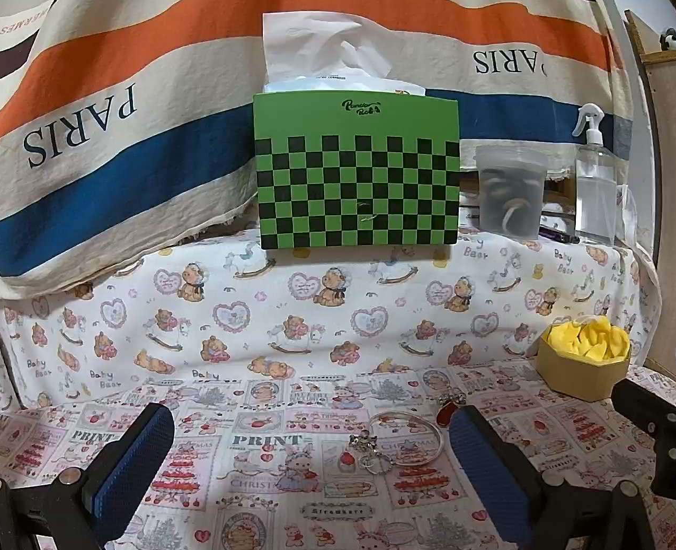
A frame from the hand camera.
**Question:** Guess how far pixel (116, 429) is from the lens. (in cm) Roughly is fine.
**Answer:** 22 cm or so.

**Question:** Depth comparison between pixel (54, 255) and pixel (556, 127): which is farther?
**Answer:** Pixel (556, 127) lies farther out.

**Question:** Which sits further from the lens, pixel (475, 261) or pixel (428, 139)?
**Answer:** Pixel (475, 261) sits farther back.

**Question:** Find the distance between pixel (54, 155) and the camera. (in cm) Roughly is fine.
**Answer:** Around 20 cm.

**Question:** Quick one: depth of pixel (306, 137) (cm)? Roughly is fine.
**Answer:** Around 24 cm.

